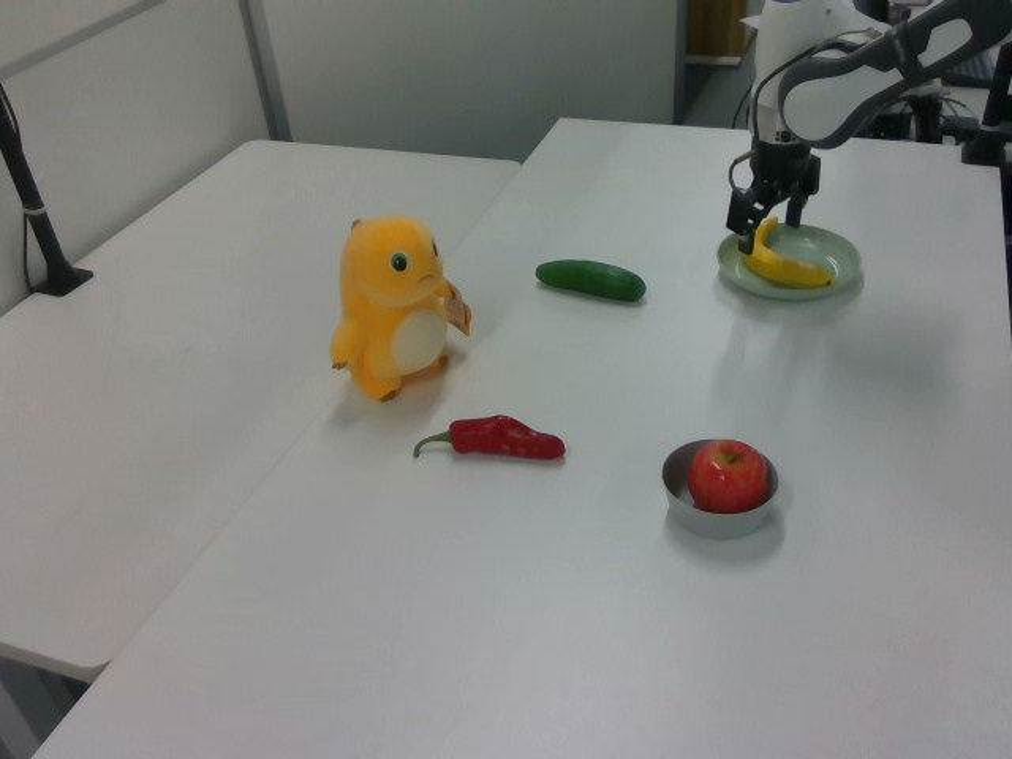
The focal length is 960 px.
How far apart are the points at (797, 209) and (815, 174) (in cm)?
5.4
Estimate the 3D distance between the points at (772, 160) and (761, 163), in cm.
1.7
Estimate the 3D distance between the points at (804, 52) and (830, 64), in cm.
10.2
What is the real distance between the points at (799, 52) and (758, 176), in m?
0.180
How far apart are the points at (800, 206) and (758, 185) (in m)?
0.102
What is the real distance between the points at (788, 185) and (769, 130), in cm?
11.3
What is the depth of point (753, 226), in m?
1.290
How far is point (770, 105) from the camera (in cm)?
117.7
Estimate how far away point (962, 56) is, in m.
0.944
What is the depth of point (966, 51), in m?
0.939
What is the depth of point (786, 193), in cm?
129.7
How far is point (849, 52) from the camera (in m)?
1.052
